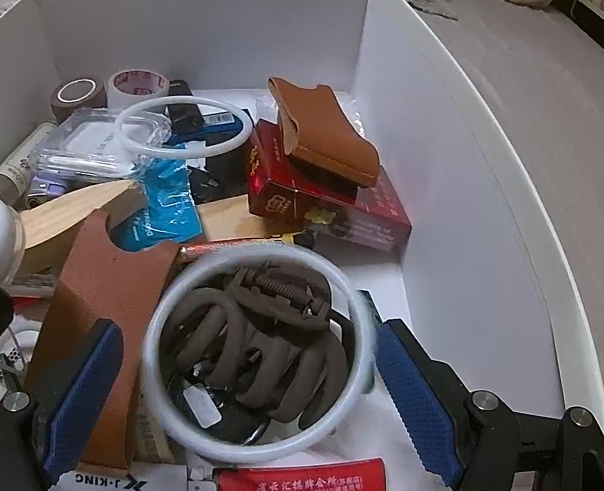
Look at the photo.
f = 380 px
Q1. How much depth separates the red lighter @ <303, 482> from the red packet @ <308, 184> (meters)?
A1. 0.037

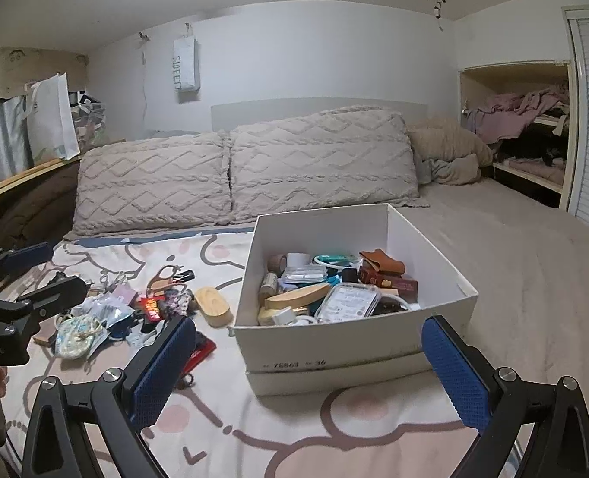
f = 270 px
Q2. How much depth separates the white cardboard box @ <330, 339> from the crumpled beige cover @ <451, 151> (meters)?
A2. 0.757

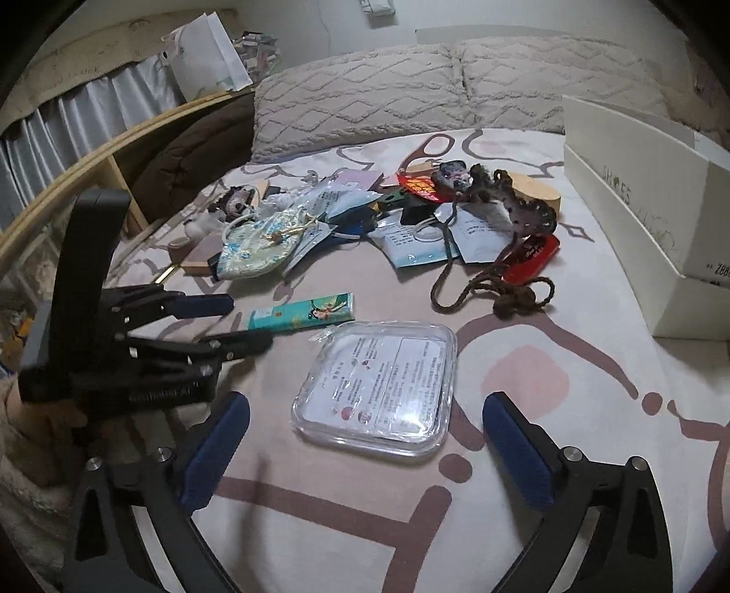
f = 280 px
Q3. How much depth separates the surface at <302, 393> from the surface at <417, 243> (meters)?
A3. 0.065

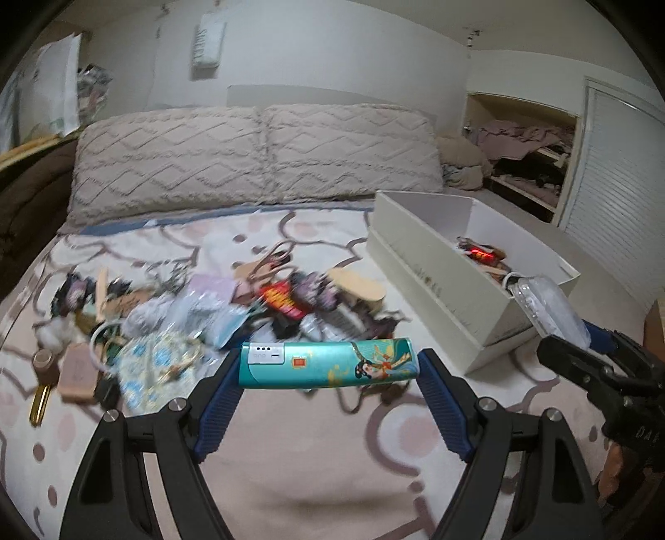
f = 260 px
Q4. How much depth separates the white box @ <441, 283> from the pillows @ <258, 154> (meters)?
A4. 0.385

